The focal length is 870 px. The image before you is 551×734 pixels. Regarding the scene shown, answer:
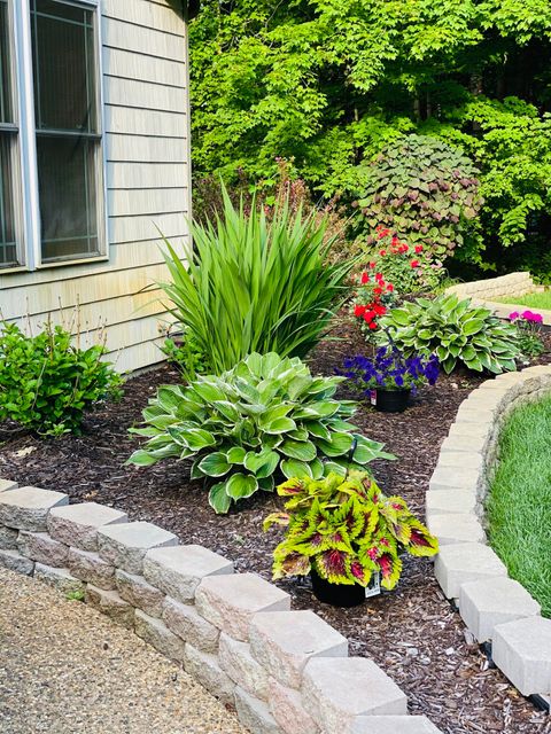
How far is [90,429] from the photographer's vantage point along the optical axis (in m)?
4.46

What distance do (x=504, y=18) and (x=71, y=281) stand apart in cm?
863

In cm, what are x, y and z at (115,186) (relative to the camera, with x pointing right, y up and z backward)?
(-108, 122, -588)

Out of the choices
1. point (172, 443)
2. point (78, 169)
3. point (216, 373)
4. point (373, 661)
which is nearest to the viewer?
point (373, 661)

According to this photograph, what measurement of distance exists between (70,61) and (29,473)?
2.78 metres

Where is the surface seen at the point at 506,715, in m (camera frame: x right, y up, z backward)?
(0.56, -0.84, -2.12)

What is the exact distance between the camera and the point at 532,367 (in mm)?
6145

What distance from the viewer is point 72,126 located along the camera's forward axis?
5.39 metres

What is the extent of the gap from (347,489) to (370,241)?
26.4ft

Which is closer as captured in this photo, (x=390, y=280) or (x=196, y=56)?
(x=390, y=280)

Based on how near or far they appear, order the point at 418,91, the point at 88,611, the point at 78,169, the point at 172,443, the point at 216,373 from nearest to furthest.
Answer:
the point at 88,611
the point at 172,443
the point at 216,373
the point at 78,169
the point at 418,91

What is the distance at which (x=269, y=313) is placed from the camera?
171 inches

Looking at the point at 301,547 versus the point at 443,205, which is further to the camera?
the point at 443,205

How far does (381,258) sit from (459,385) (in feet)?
13.8

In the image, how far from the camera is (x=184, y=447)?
357 cm

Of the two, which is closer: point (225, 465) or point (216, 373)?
point (225, 465)

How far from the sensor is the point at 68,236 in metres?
5.41

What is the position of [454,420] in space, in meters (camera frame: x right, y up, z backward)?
(0.99, -0.30, -4.85)

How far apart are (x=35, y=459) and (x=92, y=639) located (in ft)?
4.30

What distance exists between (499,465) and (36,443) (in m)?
2.26

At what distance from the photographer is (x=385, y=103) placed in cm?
1356

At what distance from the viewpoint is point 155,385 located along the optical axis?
5.85 meters

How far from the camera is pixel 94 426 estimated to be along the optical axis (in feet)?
14.9
